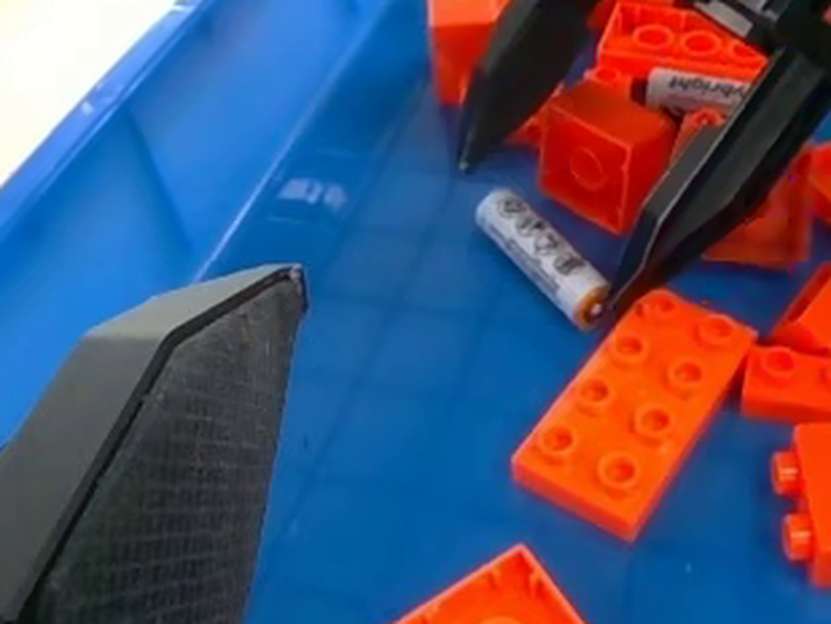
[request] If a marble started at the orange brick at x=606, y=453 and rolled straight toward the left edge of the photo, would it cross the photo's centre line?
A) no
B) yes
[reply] B
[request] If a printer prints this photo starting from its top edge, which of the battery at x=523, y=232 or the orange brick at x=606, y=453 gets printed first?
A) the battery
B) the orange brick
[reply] A
